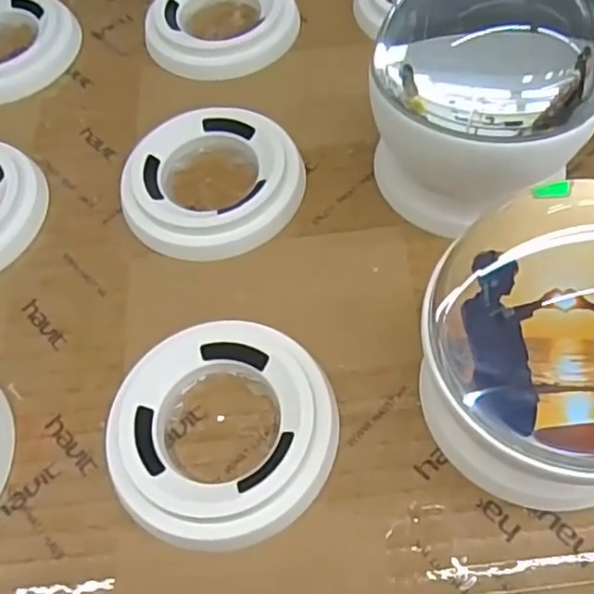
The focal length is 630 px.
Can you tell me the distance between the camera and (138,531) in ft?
0.63

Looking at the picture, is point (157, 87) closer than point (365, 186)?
No

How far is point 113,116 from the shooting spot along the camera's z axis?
0.29 meters

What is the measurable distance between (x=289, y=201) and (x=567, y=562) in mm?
154

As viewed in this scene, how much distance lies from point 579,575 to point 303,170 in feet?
0.56

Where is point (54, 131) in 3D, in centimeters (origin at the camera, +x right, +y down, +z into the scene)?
(-10.8, -7.4, 28.5)

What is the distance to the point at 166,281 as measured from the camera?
0.782 feet

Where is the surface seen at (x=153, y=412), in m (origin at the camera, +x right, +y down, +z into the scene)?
(-0.046, 0.037, 0.204)

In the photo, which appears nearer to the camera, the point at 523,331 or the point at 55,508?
the point at 523,331

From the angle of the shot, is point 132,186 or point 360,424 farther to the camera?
point 132,186

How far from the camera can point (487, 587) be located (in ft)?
0.57

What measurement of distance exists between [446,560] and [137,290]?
0.461ft

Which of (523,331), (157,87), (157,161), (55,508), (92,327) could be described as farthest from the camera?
(157,87)

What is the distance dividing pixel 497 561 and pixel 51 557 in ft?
0.43

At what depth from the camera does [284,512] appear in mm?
185

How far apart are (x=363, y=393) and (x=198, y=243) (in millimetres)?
83

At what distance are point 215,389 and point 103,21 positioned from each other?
21.1 cm

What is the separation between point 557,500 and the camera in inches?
7.10

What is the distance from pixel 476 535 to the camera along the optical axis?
18.3cm

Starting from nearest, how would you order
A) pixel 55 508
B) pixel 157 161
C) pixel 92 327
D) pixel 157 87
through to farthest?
1. pixel 55 508
2. pixel 92 327
3. pixel 157 161
4. pixel 157 87

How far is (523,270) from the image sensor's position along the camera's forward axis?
0.600 ft

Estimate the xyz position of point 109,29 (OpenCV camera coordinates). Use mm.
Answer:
(-93, -133, 316)

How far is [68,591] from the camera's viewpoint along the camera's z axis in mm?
187
